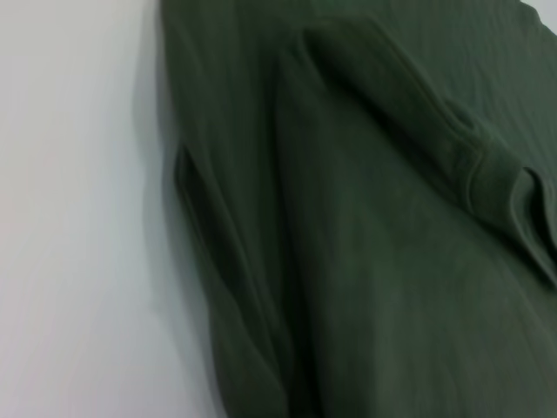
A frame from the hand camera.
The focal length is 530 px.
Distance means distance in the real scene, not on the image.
How far from pixel (57, 222) is pixel (330, 182)? Tell me briefly.
Straight-line distance, pixel (330, 182) to pixel (57, 222): 119 millimeters.
What depth would a depth sensor at the camera report for pixel (454, 273)? Answer in a sentence.
Pixel (454, 273) sits 283 millimeters from the camera.
Where along the depth axis is pixel (156, 280), counting from the camera? Answer in a sentence.
Measured from the camera, pixel (156, 280) is 174 millimeters away.
What depth does the camera see pixel (419, 213) at? Answer in a sentence.
Seen from the camera, pixel (419, 213) lies at a depth of 279 millimeters.
Between pixel (330, 182) and pixel (57, 222), which is at greater depth? Answer in a sentence.
Out of pixel (330, 182) and pixel (57, 222), the one further from the camera is pixel (330, 182).
